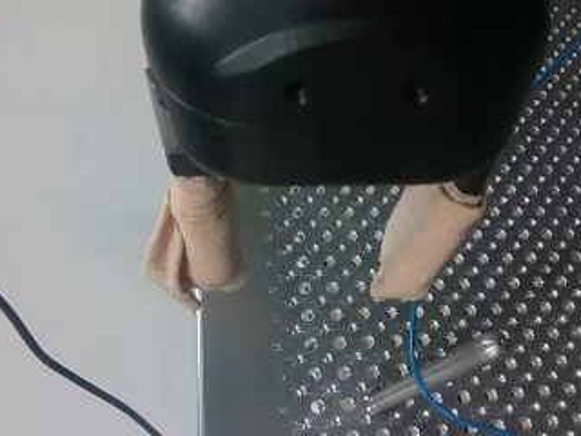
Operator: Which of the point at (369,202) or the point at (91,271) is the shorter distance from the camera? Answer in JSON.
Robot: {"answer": "point at (91,271)"}
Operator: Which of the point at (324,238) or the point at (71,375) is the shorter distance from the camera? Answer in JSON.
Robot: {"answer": "point at (71,375)"}
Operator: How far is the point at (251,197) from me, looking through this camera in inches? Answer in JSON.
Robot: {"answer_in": 16.2}
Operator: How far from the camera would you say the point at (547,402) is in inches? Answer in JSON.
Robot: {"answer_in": 14.9}
